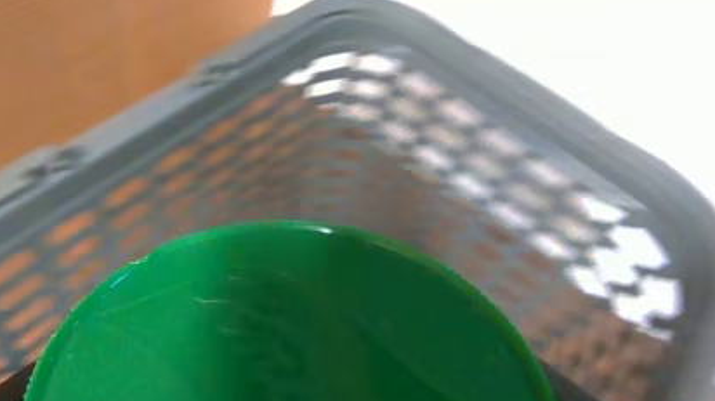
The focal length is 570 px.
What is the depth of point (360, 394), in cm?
6.7
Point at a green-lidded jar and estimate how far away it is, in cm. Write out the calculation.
Pixel: (285, 358)
Edge pixels: (44, 355), (531, 355)
Apparent size = 531 - 44 = 487 px
Physical size ≈ 6.0 cm
Distance from the camera = focal length × physical size / apparent size = 570 × 6.0 / 487 = 7.0 cm
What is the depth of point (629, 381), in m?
0.305
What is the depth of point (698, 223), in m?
0.307
